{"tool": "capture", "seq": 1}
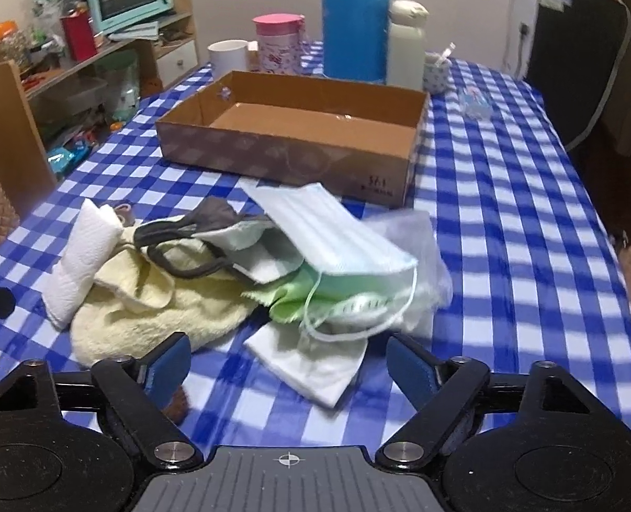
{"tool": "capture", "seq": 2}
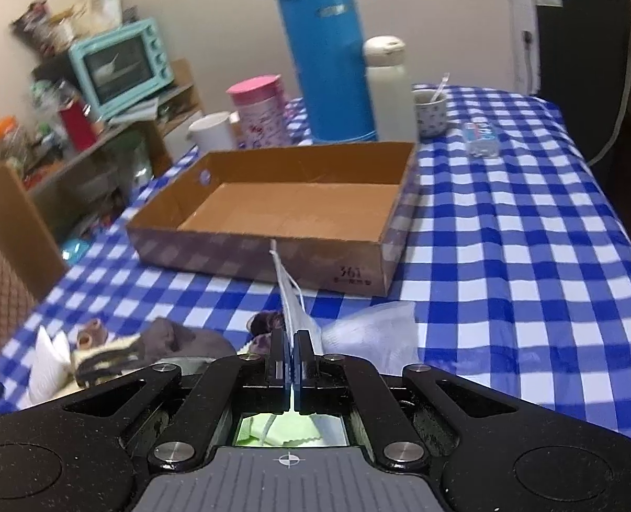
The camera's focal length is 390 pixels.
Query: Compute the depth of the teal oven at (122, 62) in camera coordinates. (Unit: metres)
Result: 1.173 meters.
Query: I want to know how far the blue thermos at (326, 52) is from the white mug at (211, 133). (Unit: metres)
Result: 0.271 meters.
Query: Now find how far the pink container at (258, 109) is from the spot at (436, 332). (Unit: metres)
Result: 0.500 meters.
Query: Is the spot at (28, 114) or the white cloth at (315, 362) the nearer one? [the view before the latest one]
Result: The white cloth at (315, 362).
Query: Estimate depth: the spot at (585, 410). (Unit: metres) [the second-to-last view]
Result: 0.065 meters.
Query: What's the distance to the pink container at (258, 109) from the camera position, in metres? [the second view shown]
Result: 0.648 meters.
